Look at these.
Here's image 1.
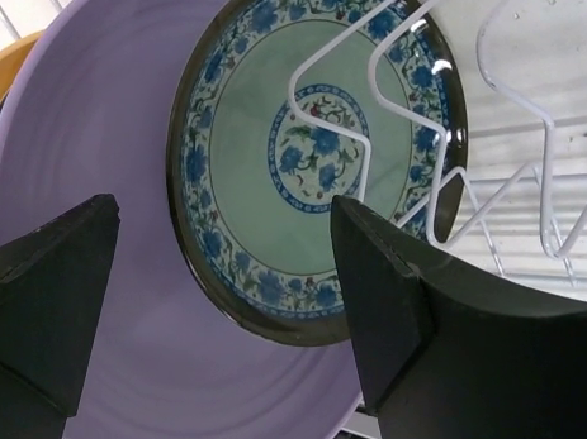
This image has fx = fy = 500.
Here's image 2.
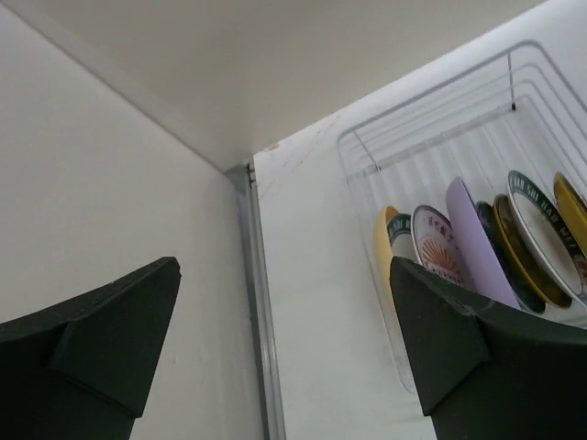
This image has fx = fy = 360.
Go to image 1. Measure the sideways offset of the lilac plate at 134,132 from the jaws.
Left 29mm
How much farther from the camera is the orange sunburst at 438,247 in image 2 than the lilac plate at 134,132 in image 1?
247mm
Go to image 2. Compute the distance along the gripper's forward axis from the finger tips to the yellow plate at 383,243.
About 167mm
